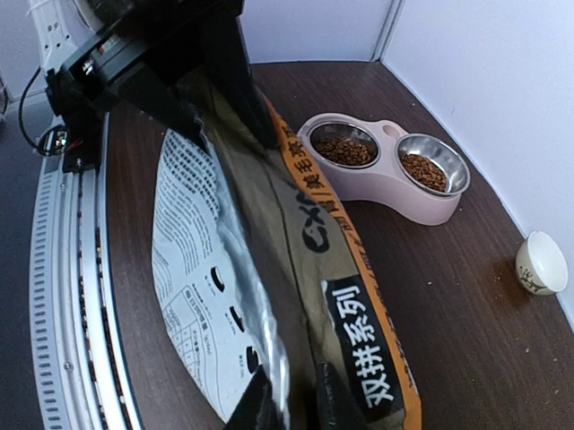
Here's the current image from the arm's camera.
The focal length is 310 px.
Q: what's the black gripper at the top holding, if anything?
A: It's holding a brown printed bag with an orange edge.
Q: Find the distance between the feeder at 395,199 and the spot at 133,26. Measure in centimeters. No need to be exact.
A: Roughly 42cm
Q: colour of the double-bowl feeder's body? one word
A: Pink
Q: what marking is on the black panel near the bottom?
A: white Chinese characters
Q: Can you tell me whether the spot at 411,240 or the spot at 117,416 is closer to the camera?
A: The spot at 117,416
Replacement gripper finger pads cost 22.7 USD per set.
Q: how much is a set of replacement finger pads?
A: 22.7 USD
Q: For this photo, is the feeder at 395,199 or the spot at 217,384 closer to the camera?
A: The spot at 217,384
